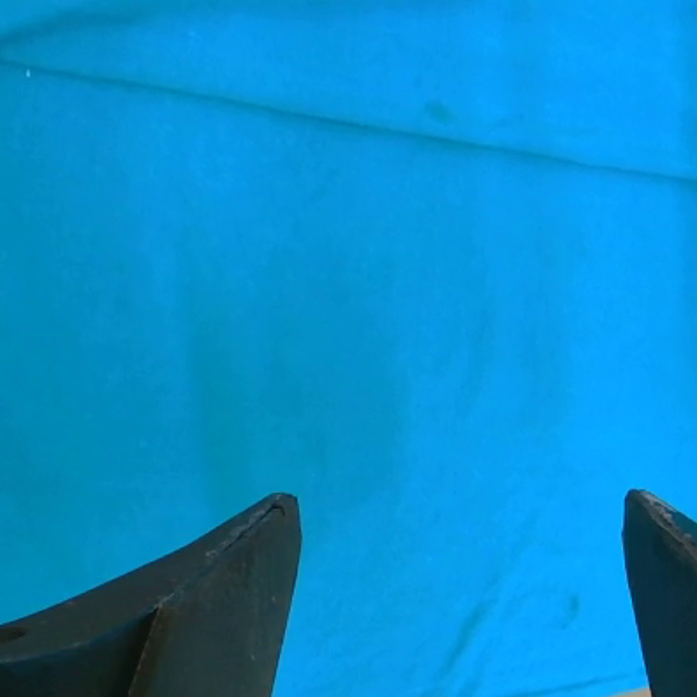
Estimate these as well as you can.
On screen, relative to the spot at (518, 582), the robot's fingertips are higher.
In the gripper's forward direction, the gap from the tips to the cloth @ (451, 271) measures 13.5cm.
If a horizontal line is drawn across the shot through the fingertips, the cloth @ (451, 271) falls above it.
